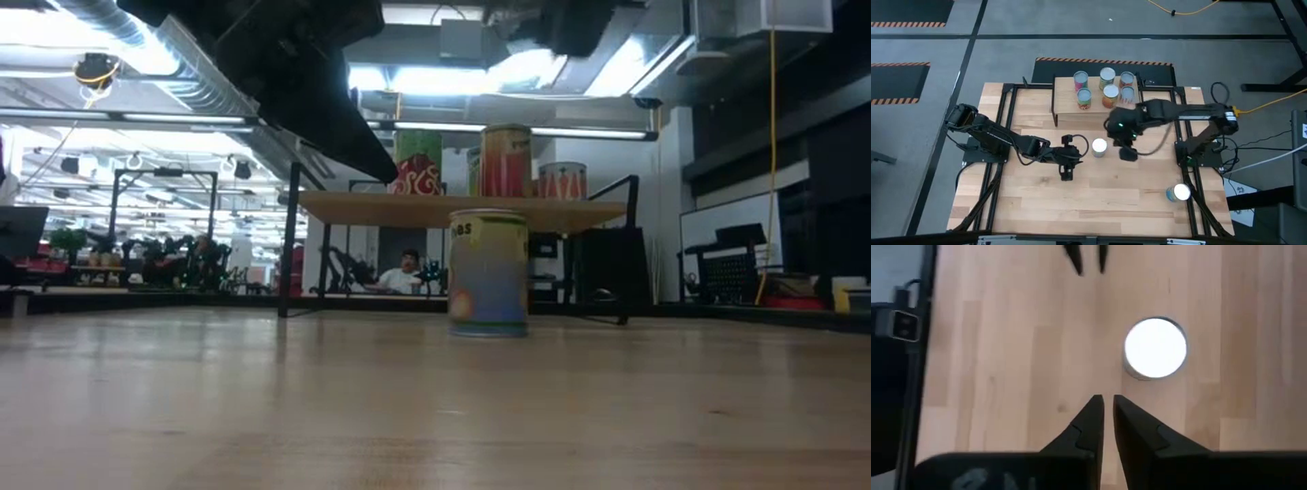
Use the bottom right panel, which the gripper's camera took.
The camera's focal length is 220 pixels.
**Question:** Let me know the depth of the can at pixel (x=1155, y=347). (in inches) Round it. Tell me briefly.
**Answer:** Close to 9 inches.

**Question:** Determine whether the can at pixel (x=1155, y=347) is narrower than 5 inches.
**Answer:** yes

